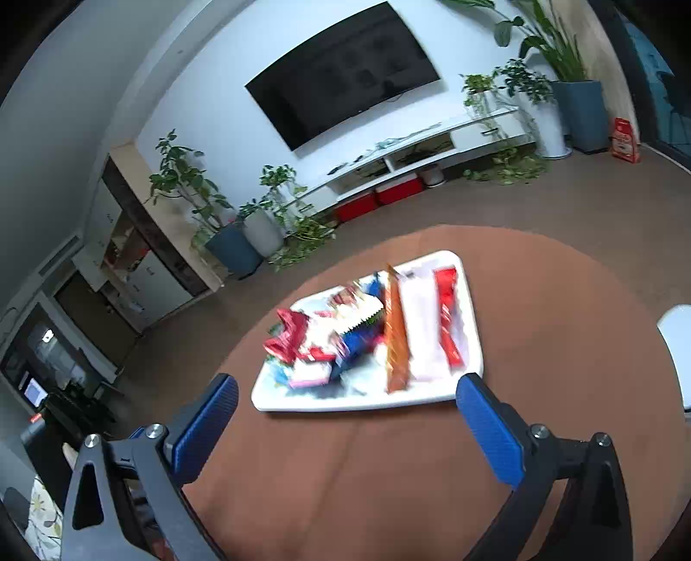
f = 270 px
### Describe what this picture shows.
A gripper with blue pads is held over a brown round-edged table with a white tray of colourful wrapped packets, in a room with a wall-mounted TV and several potted plants.

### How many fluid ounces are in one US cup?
8 fluid ounces

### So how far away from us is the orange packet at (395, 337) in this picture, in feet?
0.7

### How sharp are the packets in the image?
Somewhat blurry, with bright highlights

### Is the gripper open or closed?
The gripper is open, with its two blue pads held apart.

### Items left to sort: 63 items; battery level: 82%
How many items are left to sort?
63 items

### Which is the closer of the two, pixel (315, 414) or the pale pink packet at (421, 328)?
pale pink packet at (421, 328)

